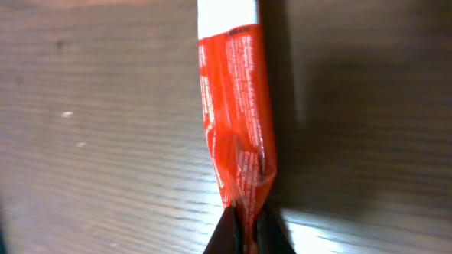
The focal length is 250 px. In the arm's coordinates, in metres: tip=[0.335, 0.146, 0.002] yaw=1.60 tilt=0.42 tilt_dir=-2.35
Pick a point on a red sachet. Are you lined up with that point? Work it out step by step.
Red sachet: at (233, 115)
Going straight down, the gripper lands at: (251, 213)
Error right in the image ≈ -0.003 m
Error up in the image ≈ 0.043 m
Image right, in the arm's axes = (cos(yaw), sin(yaw)) = (cos(1.60), sin(1.60)) = (-0.029, 1.000)
Image up, in the arm's axes = (-sin(yaw), cos(yaw)) = (-1.000, -0.029)
Move = error right × image right + error up × image up = -0.003 × (-0.029, 1.000) + 0.043 × (-1.000, -0.029) = (-0.043, -0.004) m
New position = tip + move = (0.335, 0.146) + (-0.043, -0.004) = (0.292, 0.142) m
Distance to move = √((-0.043)² + (-0.004)²) = 0.043 m
Lined up (within 0.02 m)? 0.043 ≥ 0.02, so no
